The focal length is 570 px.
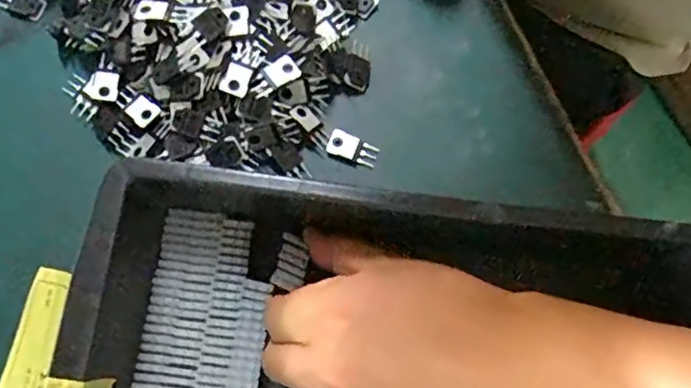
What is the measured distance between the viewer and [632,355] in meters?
0.212

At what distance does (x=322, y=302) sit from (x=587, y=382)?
10.8 cm

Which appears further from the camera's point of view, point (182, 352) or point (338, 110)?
point (338, 110)

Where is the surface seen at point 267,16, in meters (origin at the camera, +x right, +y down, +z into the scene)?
(-0.047, -0.108, 0.349)

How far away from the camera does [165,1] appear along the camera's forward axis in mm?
333

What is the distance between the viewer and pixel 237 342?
0.297 m

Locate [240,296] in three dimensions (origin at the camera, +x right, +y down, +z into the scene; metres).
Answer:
(-0.055, 0.054, 0.303)

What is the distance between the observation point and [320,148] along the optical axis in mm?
354

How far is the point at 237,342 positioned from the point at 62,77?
209mm

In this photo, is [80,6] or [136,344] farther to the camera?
[80,6]

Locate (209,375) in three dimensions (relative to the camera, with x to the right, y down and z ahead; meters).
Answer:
(-0.069, 0.093, 0.292)

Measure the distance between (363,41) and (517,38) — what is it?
104 millimetres

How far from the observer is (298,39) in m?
0.354

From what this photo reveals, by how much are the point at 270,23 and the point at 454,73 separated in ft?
0.397

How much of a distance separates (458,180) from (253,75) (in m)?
0.138

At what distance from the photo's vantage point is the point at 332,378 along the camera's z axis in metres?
0.234

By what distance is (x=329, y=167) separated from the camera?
0.351 metres

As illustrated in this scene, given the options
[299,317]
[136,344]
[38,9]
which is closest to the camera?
[299,317]

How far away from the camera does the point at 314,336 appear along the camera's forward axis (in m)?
0.244

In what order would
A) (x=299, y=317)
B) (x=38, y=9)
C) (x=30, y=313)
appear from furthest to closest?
(x=38, y=9) → (x=30, y=313) → (x=299, y=317)

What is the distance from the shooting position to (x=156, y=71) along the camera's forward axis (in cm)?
33.9

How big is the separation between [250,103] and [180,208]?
72 millimetres

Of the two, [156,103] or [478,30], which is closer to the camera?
[156,103]
